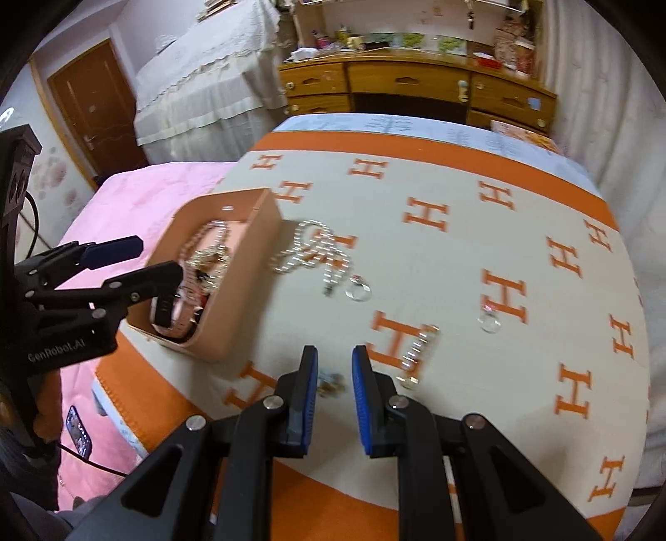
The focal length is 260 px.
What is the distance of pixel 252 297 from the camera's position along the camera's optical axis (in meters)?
0.234

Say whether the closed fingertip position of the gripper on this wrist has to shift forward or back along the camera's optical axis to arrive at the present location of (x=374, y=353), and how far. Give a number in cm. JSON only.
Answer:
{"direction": "forward", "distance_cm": 5.8}

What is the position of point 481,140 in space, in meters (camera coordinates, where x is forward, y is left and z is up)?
(0.337, -0.259, 0.257)

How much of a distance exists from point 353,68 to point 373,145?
0.773 metres

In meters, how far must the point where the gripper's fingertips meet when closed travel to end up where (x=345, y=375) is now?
0.061

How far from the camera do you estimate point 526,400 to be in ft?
0.461

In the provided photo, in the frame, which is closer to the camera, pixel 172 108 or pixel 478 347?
pixel 478 347

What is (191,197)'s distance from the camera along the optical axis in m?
0.610

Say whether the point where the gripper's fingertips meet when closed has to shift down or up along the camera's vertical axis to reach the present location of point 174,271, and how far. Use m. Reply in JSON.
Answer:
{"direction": "up", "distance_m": 0.046}

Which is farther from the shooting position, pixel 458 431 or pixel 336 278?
pixel 336 278

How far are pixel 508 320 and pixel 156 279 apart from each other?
25.8 centimetres

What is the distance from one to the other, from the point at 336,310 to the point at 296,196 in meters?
0.171

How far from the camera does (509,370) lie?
0.157 metres

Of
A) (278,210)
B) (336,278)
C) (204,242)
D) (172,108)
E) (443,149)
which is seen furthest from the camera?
(172,108)

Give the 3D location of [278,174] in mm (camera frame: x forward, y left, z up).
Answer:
(345, 82, 166)

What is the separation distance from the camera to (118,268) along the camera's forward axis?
1.732 ft

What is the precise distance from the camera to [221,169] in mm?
662

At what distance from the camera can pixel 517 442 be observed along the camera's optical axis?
0.126 m

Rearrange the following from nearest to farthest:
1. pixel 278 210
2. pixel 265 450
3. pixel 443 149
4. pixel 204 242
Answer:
pixel 265 450 < pixel 278 210 < pixel 204 242 < pixel 443 149

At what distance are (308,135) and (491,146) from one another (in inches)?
12.98

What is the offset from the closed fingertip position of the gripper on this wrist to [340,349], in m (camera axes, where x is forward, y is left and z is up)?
(0.064, -0.004, -0.012)

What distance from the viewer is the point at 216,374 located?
19.7 centimetres

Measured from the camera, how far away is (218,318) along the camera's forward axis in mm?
190

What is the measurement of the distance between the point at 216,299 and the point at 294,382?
4.93 inches

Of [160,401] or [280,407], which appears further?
[160,401]

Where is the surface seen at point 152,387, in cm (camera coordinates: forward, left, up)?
(19.7, 18.6, -10.3)

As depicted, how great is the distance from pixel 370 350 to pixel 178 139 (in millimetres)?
1865
